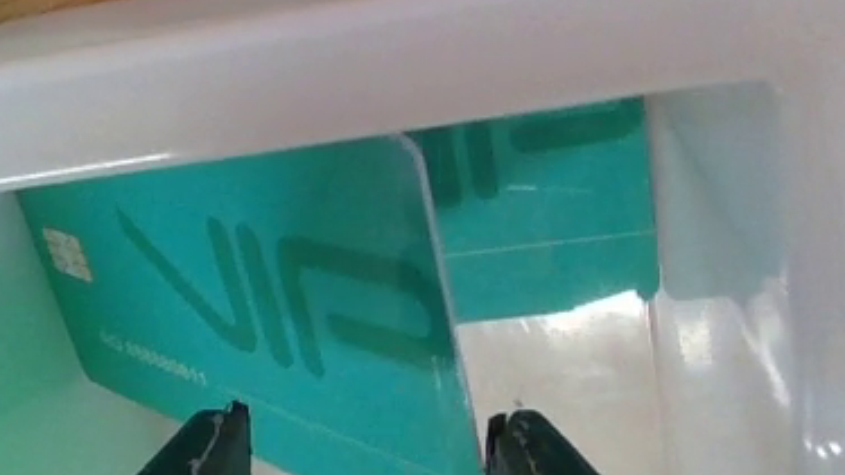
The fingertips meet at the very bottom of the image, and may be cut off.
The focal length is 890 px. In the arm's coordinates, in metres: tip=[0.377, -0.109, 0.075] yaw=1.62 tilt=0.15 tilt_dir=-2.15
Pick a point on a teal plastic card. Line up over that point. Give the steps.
Teal plastic card: pixel (265, 281)
Where the gripper would land: (371, 434)
Error right in the picture ≈ -0.012 m
Error up in the picture ≈ 0.017 m
Picture right, in the arm's axes = (cos(yaw), sin(yaw)) = (cos(1.62), sin(1.62)) = (-0.049, 0.999)
Picture up, in the arm's axes = (-sin(yaw), cos(yaw)) = (-0.999, -0.049)
Move = error right × picture right + error up × picture up = -0.012 × (-0.049, 0.999) + 0.017 × (-0.999, -0.049) = (-0.016, -0.013) m
Goal = tip + move = (0.377, -0.109) + (-0.016, -0.013) = (0.361, -0.122) m
Distance to move = √((-0.016)² + (-0.013)²) = 0.021 m
Lined up before the move (within 0.02 m)? 0.021 ≥ 0.02, so no
